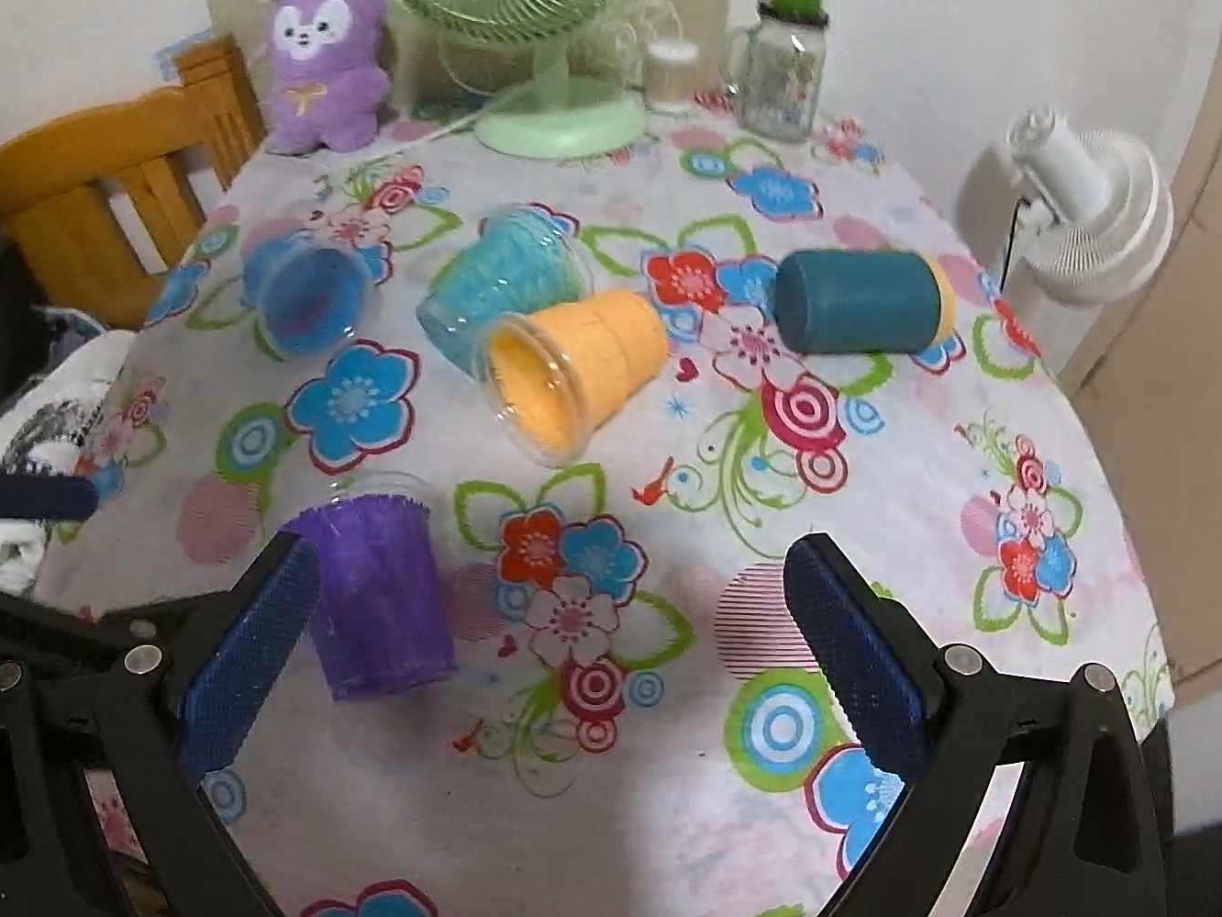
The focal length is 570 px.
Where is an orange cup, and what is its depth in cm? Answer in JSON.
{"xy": [571, 361], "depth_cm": 24.0}
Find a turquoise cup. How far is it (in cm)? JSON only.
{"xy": [502, 283], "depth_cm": 29.0}
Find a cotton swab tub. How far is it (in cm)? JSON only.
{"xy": [672, 76], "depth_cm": 51.0}
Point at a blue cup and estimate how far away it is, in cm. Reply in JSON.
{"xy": [309, 296], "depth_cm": 33.7}
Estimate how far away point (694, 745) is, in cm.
19.1
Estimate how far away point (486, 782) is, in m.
0.19
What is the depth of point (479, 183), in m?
0.46
